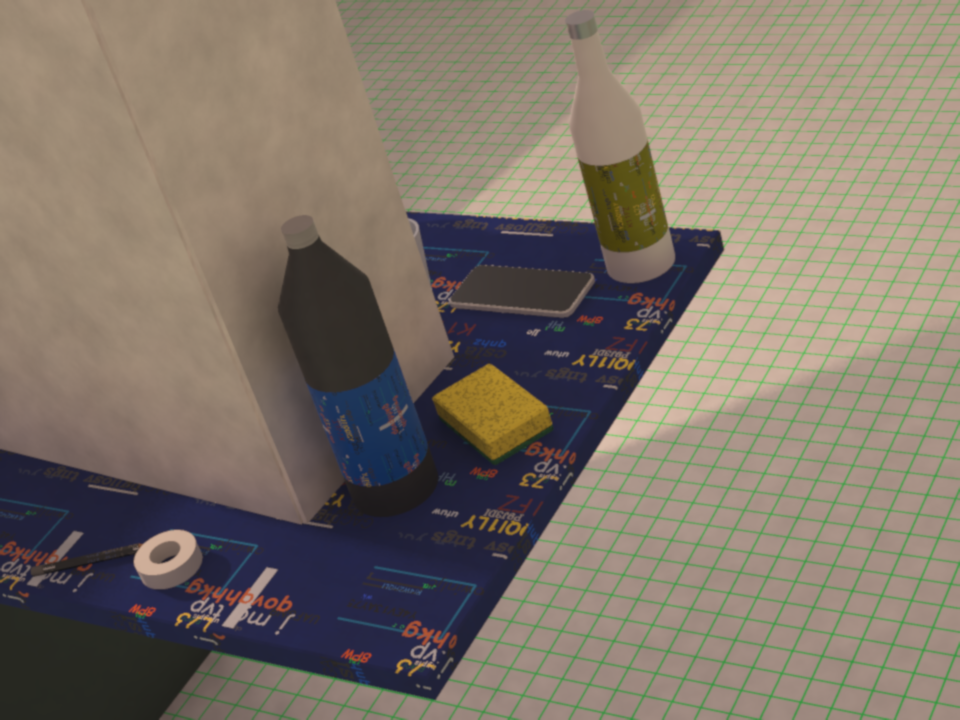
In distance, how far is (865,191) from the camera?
11.225 ft

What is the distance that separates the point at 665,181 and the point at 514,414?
192.8 cm

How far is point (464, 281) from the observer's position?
204.1 cm

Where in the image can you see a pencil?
(85,560)

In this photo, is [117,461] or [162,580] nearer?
[162,580]

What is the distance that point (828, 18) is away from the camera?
400.9 centimetres

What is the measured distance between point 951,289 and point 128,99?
76.46 inches

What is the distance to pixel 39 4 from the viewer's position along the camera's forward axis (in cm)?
149.1

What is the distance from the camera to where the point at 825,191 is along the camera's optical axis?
3.457 metres

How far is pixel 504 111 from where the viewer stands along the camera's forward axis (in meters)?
4.053

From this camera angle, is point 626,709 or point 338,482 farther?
point 626,709

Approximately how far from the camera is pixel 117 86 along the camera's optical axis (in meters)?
1.504

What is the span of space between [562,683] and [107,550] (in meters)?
0.973

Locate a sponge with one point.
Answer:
[493, 414]

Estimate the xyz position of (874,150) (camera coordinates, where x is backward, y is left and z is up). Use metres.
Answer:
(-3.528, -0.764, 0.406)

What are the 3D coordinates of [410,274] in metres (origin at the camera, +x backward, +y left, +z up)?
(-1.859, 0.071, 0.087)

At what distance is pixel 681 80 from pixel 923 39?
0.515 meters

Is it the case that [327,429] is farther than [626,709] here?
No

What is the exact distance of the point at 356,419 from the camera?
168.5 cm
